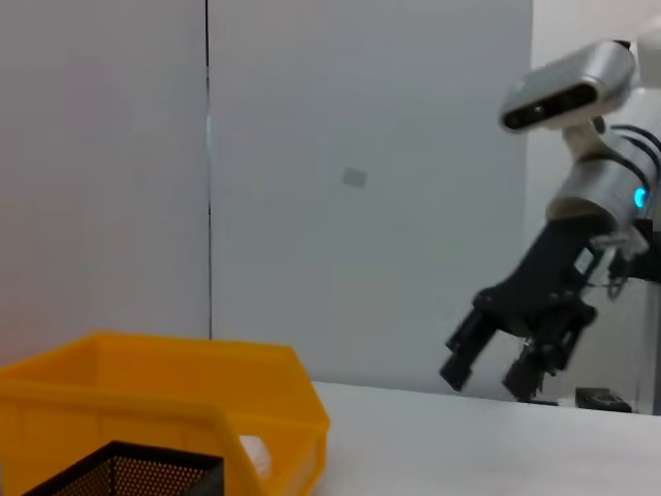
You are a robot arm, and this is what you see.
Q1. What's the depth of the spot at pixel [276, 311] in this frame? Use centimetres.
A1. Depth: 83.1cm.

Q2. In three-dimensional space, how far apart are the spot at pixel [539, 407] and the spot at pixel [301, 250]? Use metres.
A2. The distance is about 0.340m.

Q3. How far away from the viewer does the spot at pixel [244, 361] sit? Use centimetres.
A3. The depth is 52.1cm.

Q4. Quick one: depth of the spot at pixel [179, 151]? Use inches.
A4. 30.2in from the camera.

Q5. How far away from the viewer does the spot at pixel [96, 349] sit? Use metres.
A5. Close to 0.552m.

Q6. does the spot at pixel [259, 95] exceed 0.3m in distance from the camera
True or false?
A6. true

